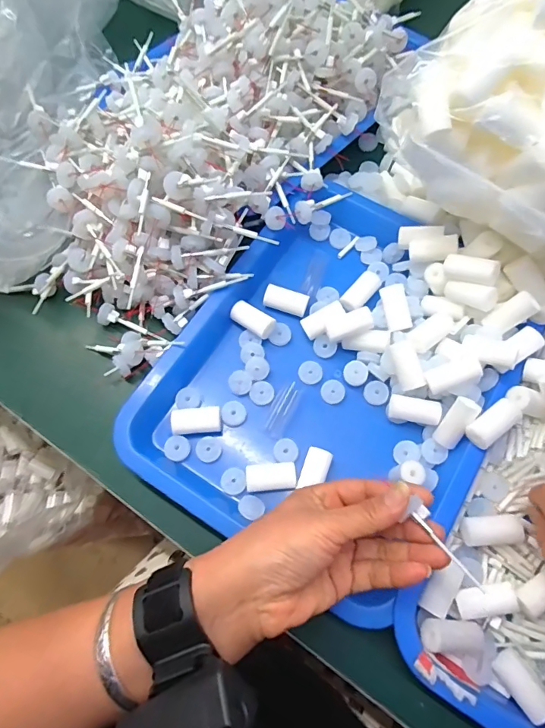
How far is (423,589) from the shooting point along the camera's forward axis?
315 millimetres

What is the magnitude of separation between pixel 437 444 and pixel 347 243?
21.6 centimetres

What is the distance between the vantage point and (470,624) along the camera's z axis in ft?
1.04

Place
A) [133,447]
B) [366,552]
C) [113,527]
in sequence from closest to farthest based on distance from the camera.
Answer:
[366,552] < [133,447] < [113,527]

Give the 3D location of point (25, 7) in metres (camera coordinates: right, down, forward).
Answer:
(-0.231, -0.332, 0.413)

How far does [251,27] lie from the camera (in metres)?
0.39

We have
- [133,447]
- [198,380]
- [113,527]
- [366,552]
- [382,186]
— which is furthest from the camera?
[113,527]

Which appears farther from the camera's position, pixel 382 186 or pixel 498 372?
pixel 382 186

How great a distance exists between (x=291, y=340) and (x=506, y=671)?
29.7 centimetres

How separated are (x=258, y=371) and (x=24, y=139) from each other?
0.33m

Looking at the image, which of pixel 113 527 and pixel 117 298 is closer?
pixel 117 298

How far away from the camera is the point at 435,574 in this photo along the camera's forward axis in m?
0.32

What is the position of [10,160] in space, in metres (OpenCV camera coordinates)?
(-0.247, -0.191, 0.416)

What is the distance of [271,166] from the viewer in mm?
417

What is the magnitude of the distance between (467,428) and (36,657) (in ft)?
1.04

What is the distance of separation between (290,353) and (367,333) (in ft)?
0.23

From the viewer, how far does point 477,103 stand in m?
0.28

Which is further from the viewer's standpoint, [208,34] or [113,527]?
[113,527]

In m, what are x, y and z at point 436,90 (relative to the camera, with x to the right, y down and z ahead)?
(0.108, -0.180, 0.291)

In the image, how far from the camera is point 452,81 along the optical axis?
0.29m

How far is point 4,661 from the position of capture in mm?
244

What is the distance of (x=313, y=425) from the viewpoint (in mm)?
383

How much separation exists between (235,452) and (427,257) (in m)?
0.24
